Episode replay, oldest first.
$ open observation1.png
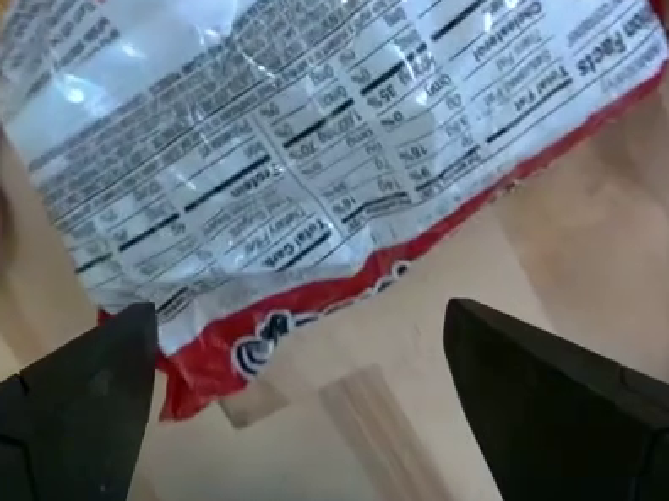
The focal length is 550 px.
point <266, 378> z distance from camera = 15.0 cm
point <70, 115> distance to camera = 9.1 cm
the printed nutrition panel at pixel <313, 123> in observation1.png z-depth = 9.1 cm
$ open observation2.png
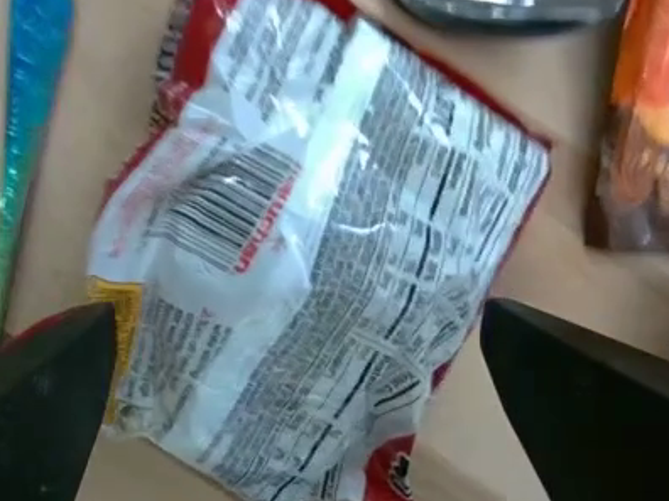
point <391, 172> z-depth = 12.7 cm
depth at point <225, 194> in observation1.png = 9.5 cm
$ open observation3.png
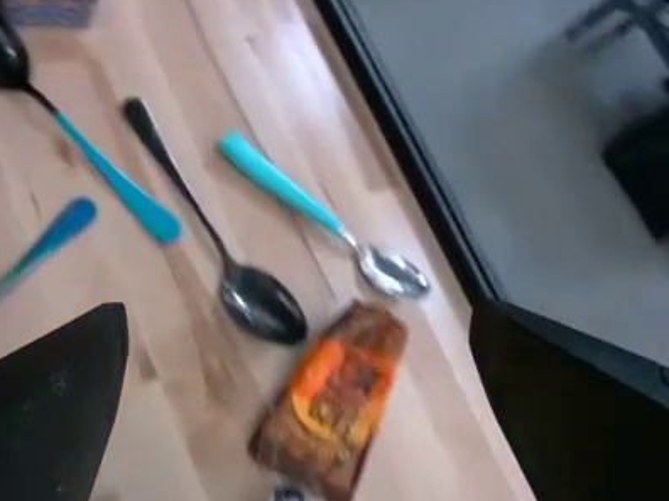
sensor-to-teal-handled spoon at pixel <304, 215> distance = 41.3 cm
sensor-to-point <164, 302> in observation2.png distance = 10.9 cm
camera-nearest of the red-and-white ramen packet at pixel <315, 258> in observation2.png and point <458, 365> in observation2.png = The red-and-white ramen packet at pixel <315, 258> in observation2.png
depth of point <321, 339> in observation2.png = 11.9 cm
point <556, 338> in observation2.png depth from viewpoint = 9.7 cm
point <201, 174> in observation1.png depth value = 9.4 cm
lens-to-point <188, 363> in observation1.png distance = 11.1 cm
